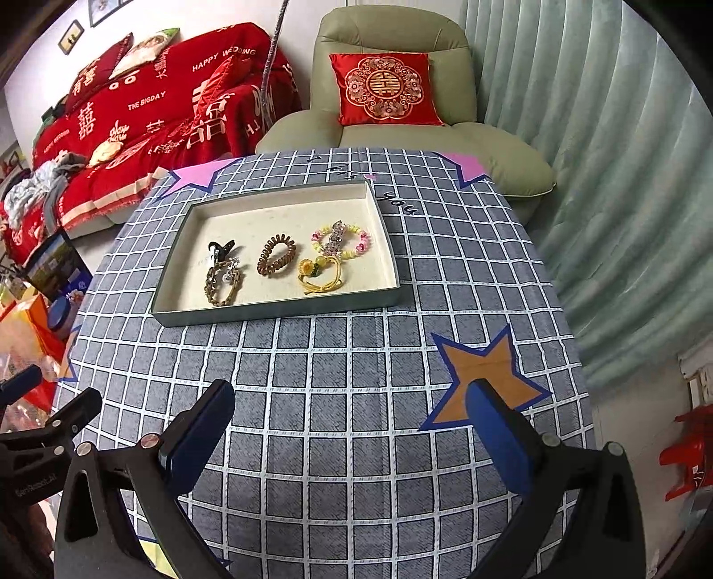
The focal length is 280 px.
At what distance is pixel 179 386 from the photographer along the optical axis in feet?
0.83

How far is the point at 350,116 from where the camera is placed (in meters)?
0.87

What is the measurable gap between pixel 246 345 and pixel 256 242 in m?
0.15

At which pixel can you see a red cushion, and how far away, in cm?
(383,89), 80.5 cm

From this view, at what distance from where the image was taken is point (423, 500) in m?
0.20

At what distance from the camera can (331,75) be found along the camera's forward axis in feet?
2.84

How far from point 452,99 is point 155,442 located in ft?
4.48

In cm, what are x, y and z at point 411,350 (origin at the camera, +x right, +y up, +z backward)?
(6.5, -4.7, -28.0)

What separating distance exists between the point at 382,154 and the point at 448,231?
0.26m

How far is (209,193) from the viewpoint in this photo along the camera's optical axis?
0.45 metres

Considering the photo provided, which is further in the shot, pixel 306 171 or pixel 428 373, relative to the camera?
pixel 306 171

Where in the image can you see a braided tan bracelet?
(222, 283)

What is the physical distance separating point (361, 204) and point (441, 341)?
248 millimetres

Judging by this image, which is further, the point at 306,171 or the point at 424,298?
the point at 306,171

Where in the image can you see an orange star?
(483,379)

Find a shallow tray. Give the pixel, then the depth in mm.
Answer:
(276, 311), 289 mm

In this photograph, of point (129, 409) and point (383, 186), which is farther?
point (383, 186)

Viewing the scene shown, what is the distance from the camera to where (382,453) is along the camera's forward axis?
0.22m

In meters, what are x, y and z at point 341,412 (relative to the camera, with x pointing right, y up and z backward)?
(-0.008, -0.101, -0.245)

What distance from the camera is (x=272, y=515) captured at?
0.613 ft

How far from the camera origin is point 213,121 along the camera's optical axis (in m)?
0.72
